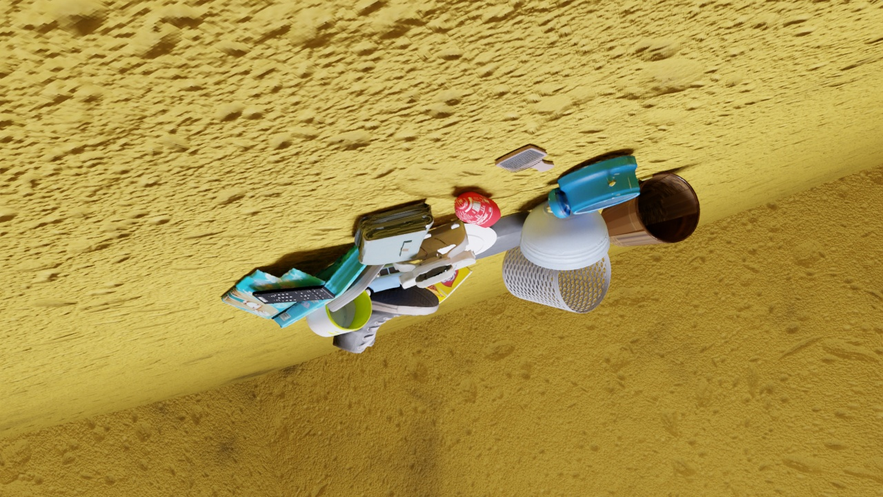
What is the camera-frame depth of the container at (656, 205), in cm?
123.8
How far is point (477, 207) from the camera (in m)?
0.843
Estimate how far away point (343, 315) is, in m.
1.047
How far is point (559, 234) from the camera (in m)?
1.018
